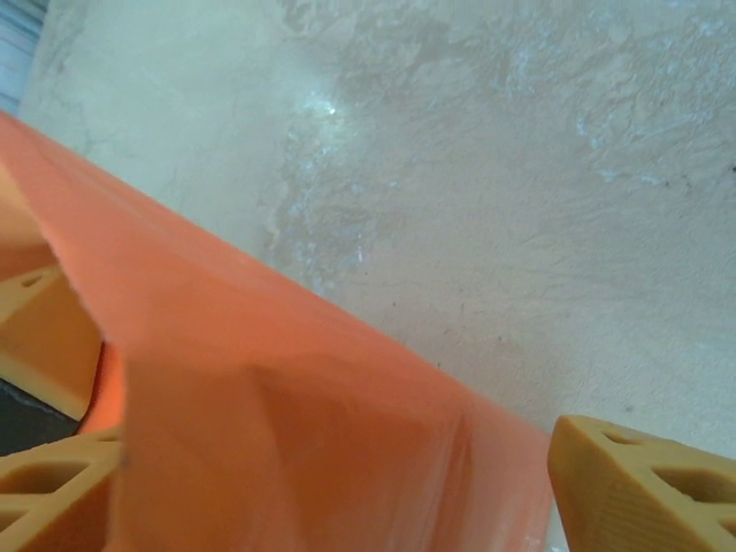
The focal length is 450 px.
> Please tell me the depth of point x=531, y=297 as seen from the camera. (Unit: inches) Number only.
8.6
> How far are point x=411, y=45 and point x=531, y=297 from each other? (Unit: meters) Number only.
0.179
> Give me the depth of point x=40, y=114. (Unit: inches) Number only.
21.9
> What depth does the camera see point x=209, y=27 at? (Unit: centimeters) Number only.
40.9
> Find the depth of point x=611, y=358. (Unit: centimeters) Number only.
19.5
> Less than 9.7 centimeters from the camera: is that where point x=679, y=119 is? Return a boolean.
false
